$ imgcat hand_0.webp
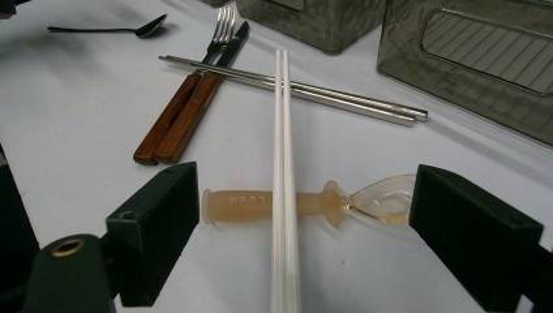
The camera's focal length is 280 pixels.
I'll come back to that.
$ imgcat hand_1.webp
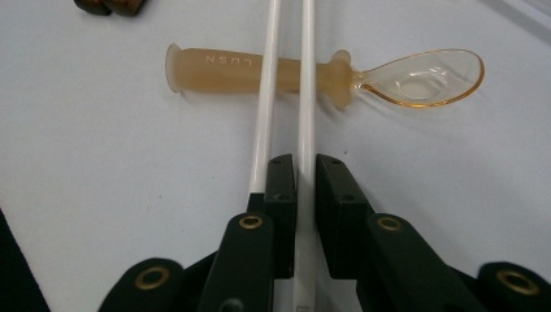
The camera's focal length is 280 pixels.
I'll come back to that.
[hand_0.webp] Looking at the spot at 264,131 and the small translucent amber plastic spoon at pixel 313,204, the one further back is the spot at 264,131.
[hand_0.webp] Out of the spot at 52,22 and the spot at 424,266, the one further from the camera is the spot at 52,22.
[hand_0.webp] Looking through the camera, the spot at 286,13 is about 27.0 cm away.
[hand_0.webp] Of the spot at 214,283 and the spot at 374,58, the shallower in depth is the spot at 214,283.
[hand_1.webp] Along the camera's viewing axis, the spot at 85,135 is 12.4 cm out.
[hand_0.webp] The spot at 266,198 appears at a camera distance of 16.1 cm.
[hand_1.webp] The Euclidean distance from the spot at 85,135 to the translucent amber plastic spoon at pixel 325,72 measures 10.9 cm.
